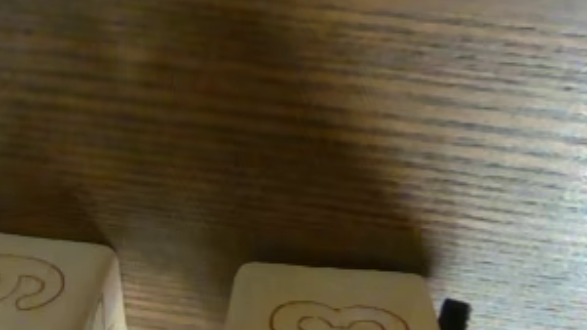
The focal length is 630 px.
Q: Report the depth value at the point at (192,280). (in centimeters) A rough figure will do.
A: About 11 cm.
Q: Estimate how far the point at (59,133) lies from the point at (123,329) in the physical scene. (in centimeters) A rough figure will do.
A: roughly 4 cm
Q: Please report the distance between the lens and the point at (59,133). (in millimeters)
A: Estimated at 94 mm.
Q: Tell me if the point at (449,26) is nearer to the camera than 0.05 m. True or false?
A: false
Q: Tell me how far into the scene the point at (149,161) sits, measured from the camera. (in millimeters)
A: Looks like 95 mm.
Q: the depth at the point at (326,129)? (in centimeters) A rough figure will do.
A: Depth: 9 cm.
